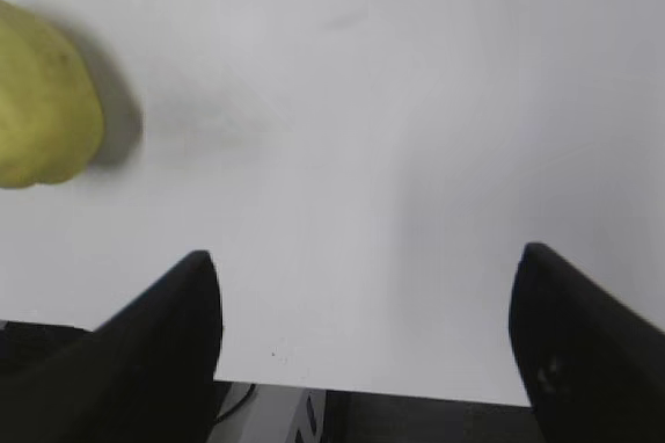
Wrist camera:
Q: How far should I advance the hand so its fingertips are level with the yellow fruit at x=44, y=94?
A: Roughly 11.9 cm.
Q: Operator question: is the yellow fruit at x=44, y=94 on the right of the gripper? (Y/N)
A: N.
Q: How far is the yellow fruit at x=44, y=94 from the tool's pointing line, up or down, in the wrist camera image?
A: 1.1 cm up.
